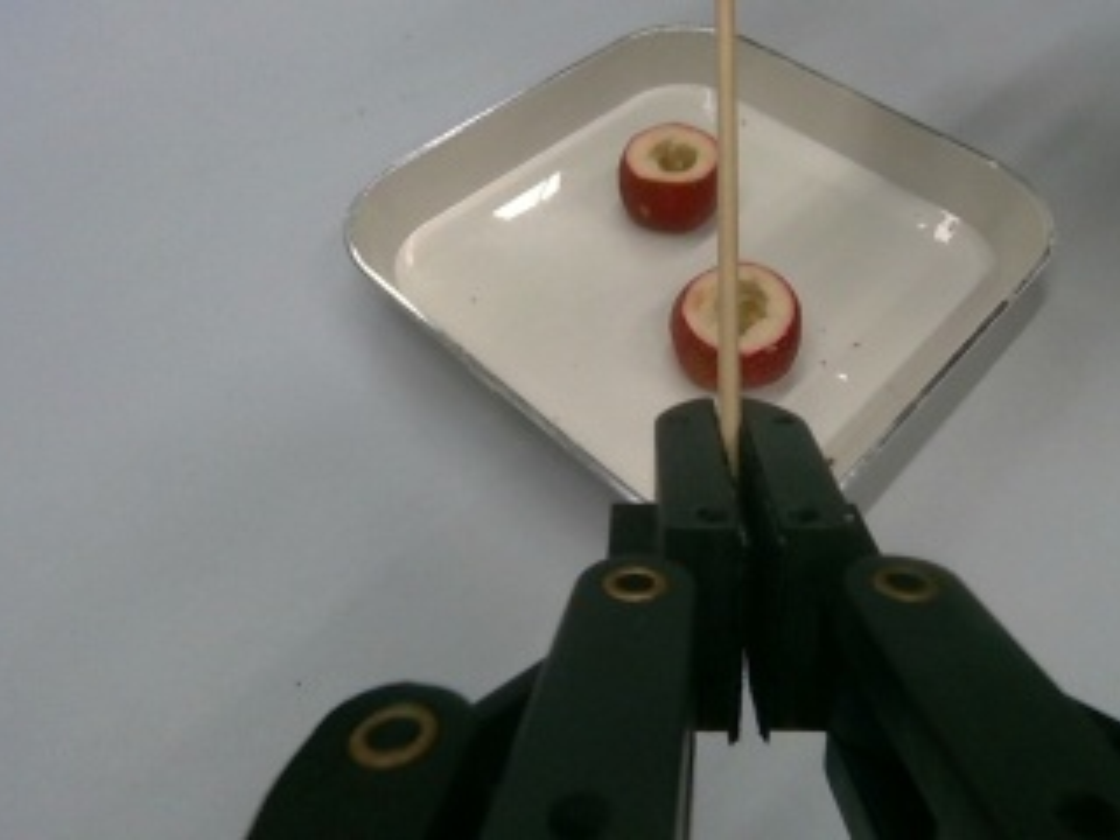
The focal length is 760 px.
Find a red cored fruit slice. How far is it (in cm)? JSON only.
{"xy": [666, 162], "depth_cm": 21.7}
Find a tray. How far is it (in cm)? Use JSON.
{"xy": [897, 225], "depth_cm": 22.4}
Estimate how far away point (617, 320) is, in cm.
20.1
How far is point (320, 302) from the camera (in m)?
0.207
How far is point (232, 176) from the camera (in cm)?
23.6
